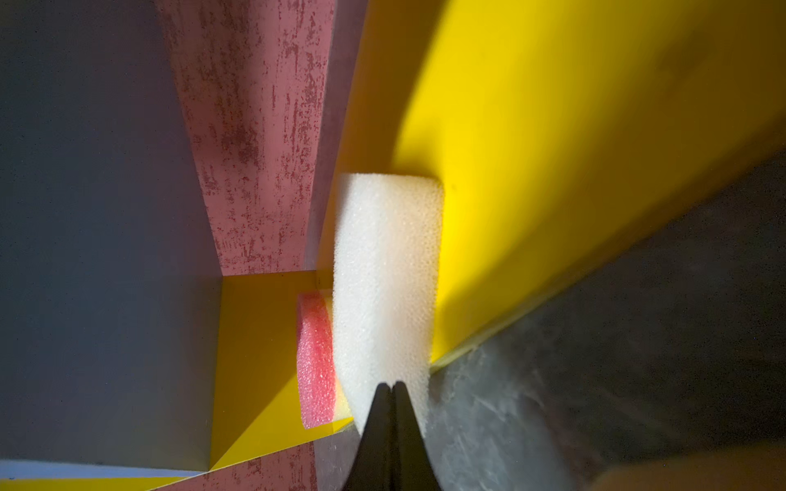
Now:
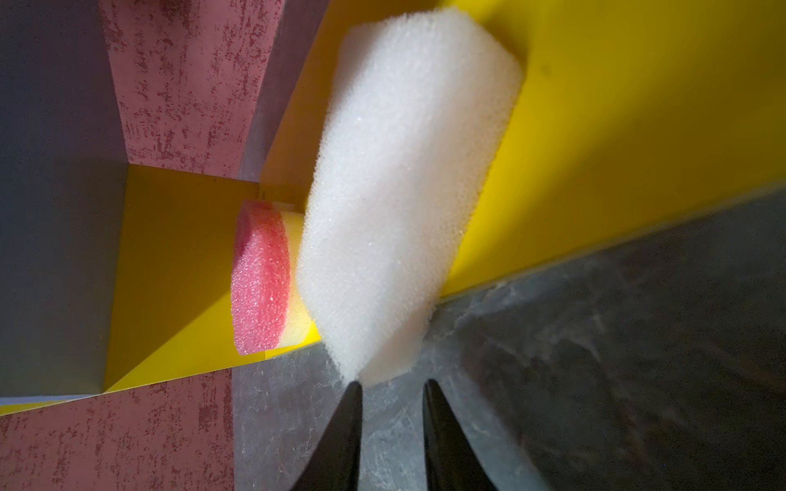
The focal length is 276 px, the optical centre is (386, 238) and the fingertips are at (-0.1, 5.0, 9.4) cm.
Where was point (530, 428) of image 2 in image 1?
[517, 482]
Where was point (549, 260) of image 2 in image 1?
[494, 323]
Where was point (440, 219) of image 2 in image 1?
[407, 304]
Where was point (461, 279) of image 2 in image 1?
[442, 346]
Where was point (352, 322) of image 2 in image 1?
[366, 395]
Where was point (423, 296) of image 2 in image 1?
[412, 366]
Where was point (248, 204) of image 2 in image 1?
[300, 297]
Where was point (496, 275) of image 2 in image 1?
[462, 340]
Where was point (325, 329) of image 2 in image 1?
[351, 401]
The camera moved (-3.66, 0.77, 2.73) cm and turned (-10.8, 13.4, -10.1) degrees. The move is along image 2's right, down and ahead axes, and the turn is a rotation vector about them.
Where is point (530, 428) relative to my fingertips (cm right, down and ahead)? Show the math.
Match in image 1: (517, 482)
Lens distortion: small
Corrected for the turn = (517, 482) rotated by (10.8, -13.4, 10.1) degrees = (402, 402)
Parallax in x = 402 - 530 = -128 px
Pixels from centre = 402 - 386 = 16 px
Depth = (focal length * move right - pixels from centre * move ahead) / parallax = (276 * (-3.66) - 16 * 2.73) / (-128) = (-1010.16 - 43.68) / (-128) = -1053.84 / (-128) = 8.2 cm
Right of the camera: about 4.3 cm
Down from the camera: about 5.3 cm
Offset = (right, down, depth) - fingertips = (4.3, 5.3, 8.2) - (-0.1, 5.0, 9.4) = (4.4, 0.3, -1.2) cm
Between the fingers? maybe
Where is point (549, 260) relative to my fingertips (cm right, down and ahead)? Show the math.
Match in image 1: (494, 323)
Lens distortion: small
Corrected for the turn = (494, 323) rotated by (10.8, -13.4, 10.1) degrees = (412, 276)
Parallax in x = 412 - 549 = -137 px
Pixels from centre = 412 - 386 = 26 px
Depth = (focal length * move right - pixels from centre * move ahead) / parallax = (276 * (-3.66) - 26 * 2.73) / (-137) = (-1010.16 - 70.98) / (-137) = -1081.14 / (-137) = 7.9 cm
Right of the camera = (x - centre x) * depth / focal length = (549 - 386) * 7.9 / 276 = 4.7 cm
Down from the camera = (y - centre y) * depth / focal length = (260 - 238) * 7.9 / 276 = 0.6 cm
Offset = (right, down, depth) - fingertips = (4.7, 0.6, 7.9) - (-0.1, 5.0, 9.4) = (4.8, -4.4, -1.5) cm
Between the fingers? no
